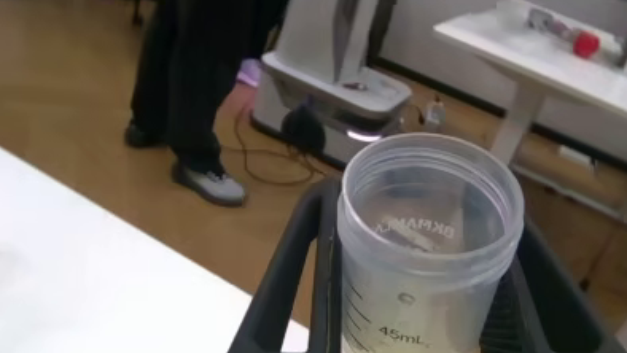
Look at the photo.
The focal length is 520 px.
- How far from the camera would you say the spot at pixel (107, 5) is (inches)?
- 121.2 inches
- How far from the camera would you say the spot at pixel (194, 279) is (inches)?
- 17.1 inches
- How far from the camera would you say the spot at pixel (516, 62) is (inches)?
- 50.8 inches
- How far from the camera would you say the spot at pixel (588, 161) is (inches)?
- 110.7 inches
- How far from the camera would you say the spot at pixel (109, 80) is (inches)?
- 90.8 inches
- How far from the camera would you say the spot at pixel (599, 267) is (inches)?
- 74.6 inches
